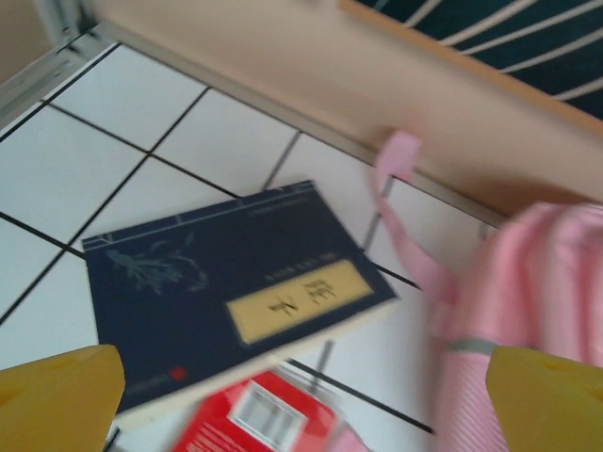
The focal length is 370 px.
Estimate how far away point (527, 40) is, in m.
0.261
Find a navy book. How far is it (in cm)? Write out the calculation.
Location: (227, 293)
Edges: (97, 334), (370, 261)
Size in pixels = sqrt((370 - 97)^2 + (334 - 261)^2) = 283 px
Physical size ≈ 18.5 cm
Depth = focal length * physical size / size in pixels = 370 * 18.5 / 283 = 24.2 cm
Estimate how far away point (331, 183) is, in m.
0.341
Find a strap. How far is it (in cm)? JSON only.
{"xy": [398, 155], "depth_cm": 35.3}
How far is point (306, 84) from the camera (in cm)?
35.6
